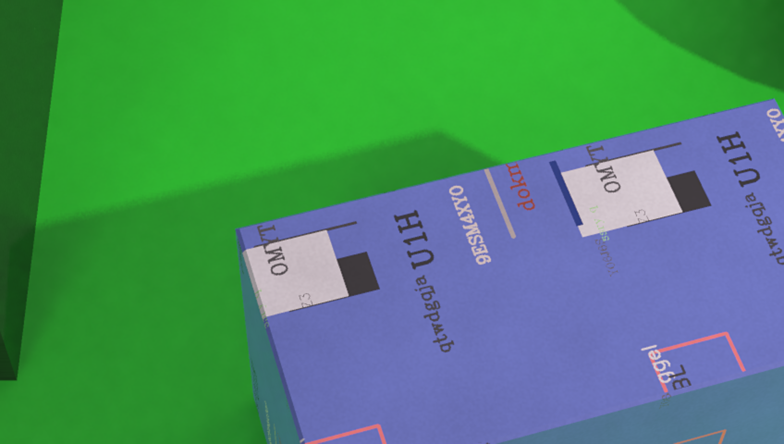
| depth at the surface at [280, 363] | 0.352 m |
| Euclidean distance the surface at [747, 287] to the surface at [15, 95] | 0.185 m |
| the surface at [522, 363] distance from viewpoint | 0.353 m |
| the surface at [462, 193] distance from lens | 0.376 m |
| Distance (the surface at [522, 363], the surface at [462, 193]) | 0.043 m |
| the surface at [421, 121] distance to camera | 0.481 m |
